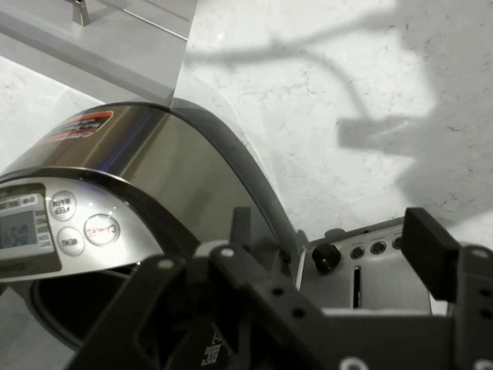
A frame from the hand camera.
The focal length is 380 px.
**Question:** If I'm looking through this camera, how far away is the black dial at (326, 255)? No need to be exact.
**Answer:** Approximately 15 in.

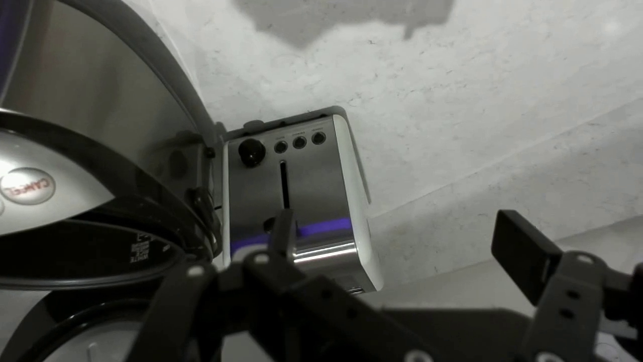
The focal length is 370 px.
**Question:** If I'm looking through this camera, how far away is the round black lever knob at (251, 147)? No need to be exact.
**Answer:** Approximately 16 in.

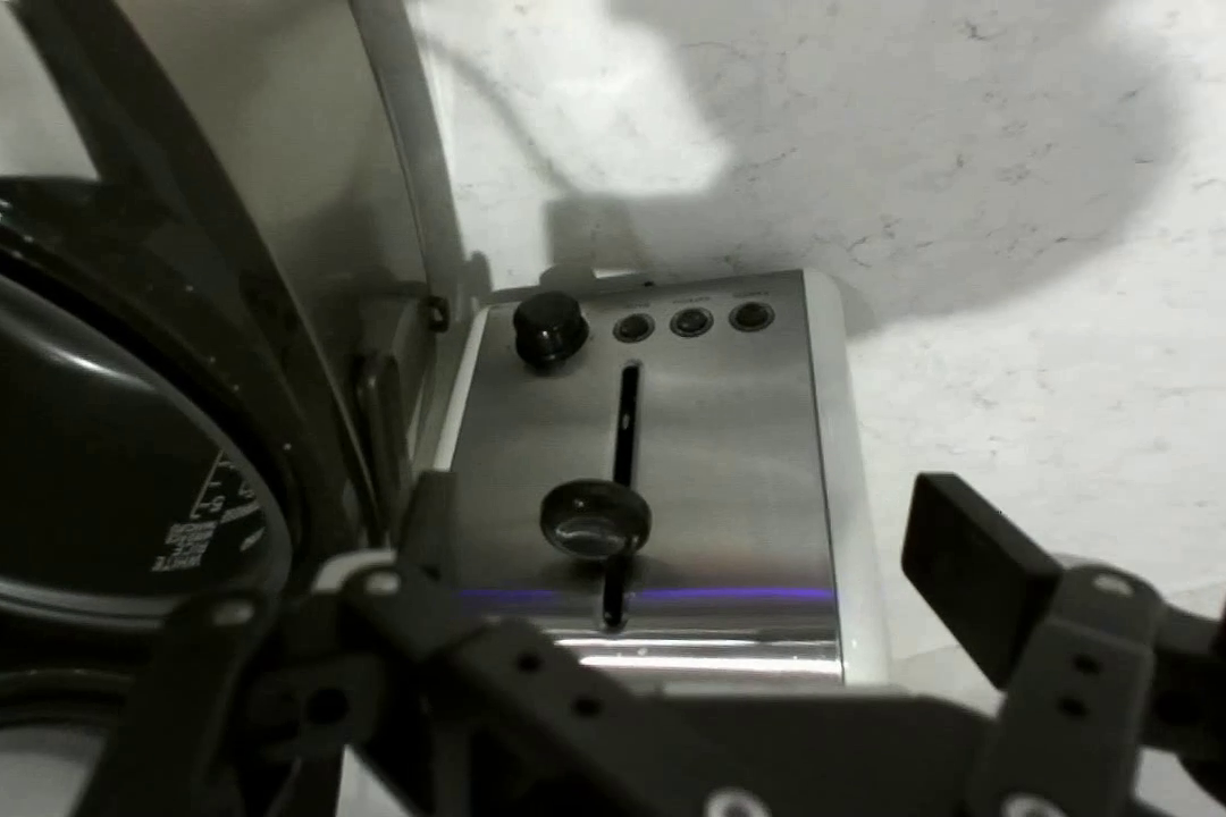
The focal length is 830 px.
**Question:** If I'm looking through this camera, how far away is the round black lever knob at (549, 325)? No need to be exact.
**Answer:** Approximately 13 in.

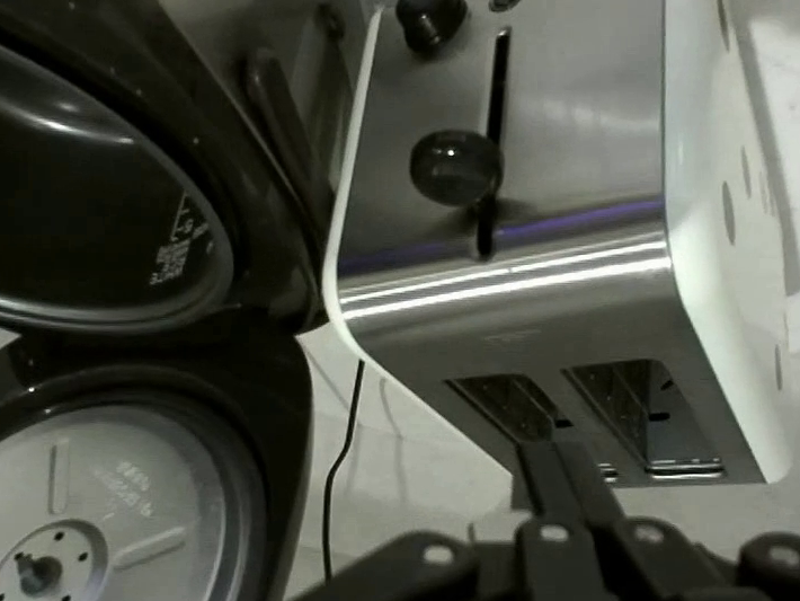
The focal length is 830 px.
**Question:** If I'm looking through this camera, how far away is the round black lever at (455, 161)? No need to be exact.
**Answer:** Approximately 11 in.

